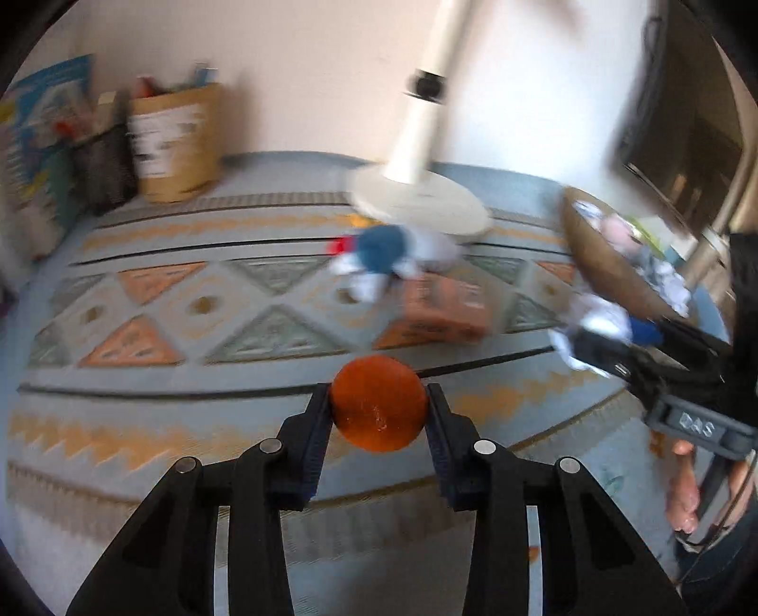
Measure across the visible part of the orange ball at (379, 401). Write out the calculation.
Real span ≈ 3.7 cm
Endpoints: (372, 355), (387, 452)
Span in the image = √((387 − 372)² + (452 − 355)²) = 98 px
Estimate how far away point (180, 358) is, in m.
0.139
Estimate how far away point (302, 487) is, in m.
0.064
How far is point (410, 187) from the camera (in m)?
0.294
